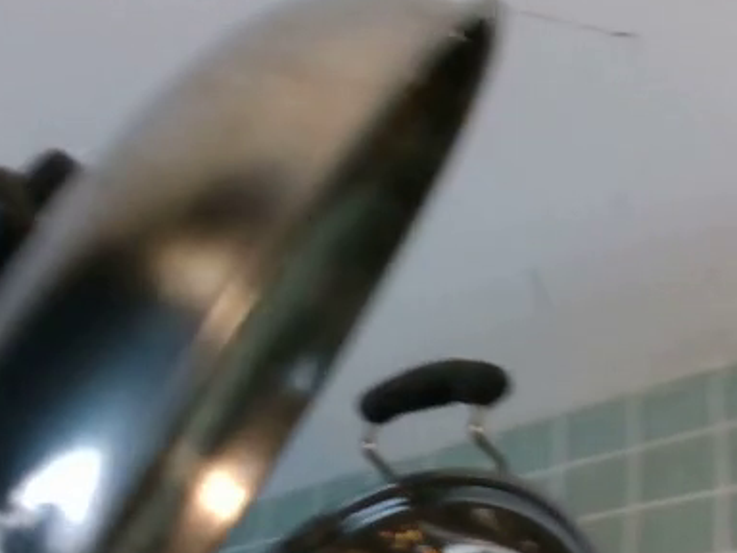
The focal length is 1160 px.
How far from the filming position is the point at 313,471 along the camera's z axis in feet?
2.391

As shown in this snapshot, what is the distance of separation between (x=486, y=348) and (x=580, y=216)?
0.354 feet

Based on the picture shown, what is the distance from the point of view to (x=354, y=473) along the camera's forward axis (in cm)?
70.6

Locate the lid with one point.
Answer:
(171, 373)

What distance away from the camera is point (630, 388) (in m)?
0.658

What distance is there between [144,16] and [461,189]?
177mm

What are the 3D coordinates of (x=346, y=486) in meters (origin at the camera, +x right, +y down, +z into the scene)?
(-0.013, 0.128, 0.702)

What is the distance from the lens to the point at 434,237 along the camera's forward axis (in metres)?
0.622

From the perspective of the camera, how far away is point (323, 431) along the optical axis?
0.731 metres

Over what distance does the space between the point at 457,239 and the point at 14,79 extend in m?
0.243

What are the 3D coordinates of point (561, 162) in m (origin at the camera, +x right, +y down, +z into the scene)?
(0.094, -0.056, 0.577)

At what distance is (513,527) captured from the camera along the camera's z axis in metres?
0.471

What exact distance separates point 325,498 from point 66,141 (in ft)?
0.856

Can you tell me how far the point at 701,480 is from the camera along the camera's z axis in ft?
1.872

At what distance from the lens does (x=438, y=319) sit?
660 millimetres
